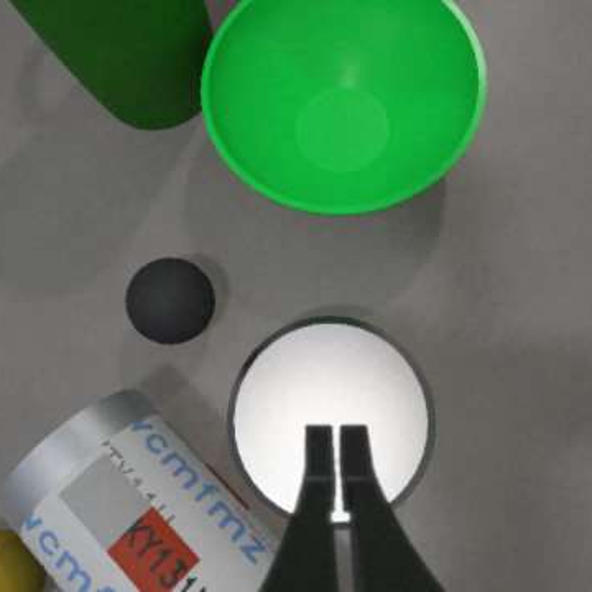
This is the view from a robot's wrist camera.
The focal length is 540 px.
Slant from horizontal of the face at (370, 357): 0 degrees
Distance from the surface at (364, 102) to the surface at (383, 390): 153 mm
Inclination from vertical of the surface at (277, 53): 45 degrees
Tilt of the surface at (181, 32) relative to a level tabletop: 88 degrees
